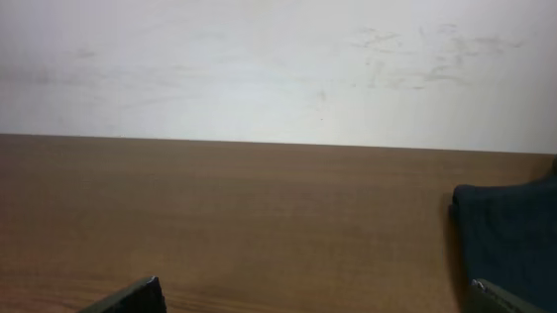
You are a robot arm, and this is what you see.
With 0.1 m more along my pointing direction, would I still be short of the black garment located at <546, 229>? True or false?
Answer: True
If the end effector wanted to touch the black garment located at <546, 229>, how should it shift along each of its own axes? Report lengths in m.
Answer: 0.263 m right, 0.132 m down, 0.234 m forward
